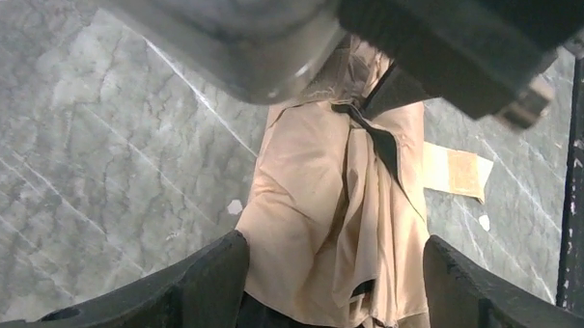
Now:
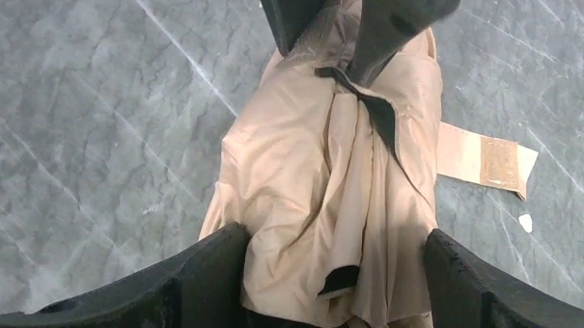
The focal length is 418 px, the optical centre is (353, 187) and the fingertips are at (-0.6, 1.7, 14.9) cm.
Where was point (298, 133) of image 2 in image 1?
[324, 162]
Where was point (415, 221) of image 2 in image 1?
[415, 233]
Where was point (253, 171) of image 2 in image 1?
[287, 197]
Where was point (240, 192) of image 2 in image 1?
[273, 216]
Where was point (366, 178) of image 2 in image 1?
[375, 200]
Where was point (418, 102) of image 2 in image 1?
[410, 132]
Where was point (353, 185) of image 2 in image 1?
[368, 207]
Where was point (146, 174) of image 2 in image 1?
[165, 202]
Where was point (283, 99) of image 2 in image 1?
[309, 132]
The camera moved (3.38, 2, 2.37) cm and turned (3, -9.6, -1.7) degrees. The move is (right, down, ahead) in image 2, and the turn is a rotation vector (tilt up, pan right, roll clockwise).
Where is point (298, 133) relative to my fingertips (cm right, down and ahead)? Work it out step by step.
In image 1: (324, 162)
Lens distortion: small
Corrected for the turn = (324, 162) rotated by (-3, 9.6, 1.7) degrees = (395, 184)
Parallax in x = 395 − 298 = 97 px
Pixels from centre = 395 − 353 = 42 px
Depth = (focal length × move right − pixels from centre × move ahead) ÷ parallax = (418 × 3.38 − 42 × 2.37) ÷ 97 = (1412.84 − 99.54) ÷ 97 = 1313.3 ÷ 97 = 13.5 cm
Right of the camera = (x − centre x) × depth ÷ focal length = (298 − 353) × 13.5 ÷ 418 = -1.8 cm
Down from the camera = (y − centre y) × depth ÷ focal length = (133 − 187) × 13.5 ÷ 418 = -1.7 cm
Offset = (right, down, depth) − fingertips = (-1.8, -1.7, 13.5) − (-0.6, 1.7, 14.9) = (-1.2, -3.4, -1.4) cm
If I closed now, would that point be between the fingertips? no
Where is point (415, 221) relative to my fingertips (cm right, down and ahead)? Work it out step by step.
In image 1: (415, 233)
Lens distortion: small
Corrected for the turn = (415, 233) rotated by (-3, 9.6, 1.7) degrees = (488, 261)
Parallax in x = 488 − 415 = 73 px
Pixels from centre = 488 − 353 = 135 px
Depth = (focal length × move right − pixels from centre × move ahead) ÷ parallax = (418 × 3.38 − 135 × 2.37) ÷ 73 = (1412.84 − 319.95) ÷ 73 = 1092.89 ÷ 73 = 15.0 cm
Right of the camera = (x − centre x) × depth ÷ focal length = (415 − 353) × 15.0 ÷ 418 = 2.2 cm
Down from the camera = (y − centre y) × depth ÷ focal length = (221 − 187) × 15.0 ÷ 418 = 1.2 cm
Offset = (right, down, depth) − fingertips = (2.2, 1.2, 15.0) − (-0.6, 1.7, 14.9) = (2.8, -0.5, 0.1) cm
If I closed now, would that point be between the fingertips? maybe
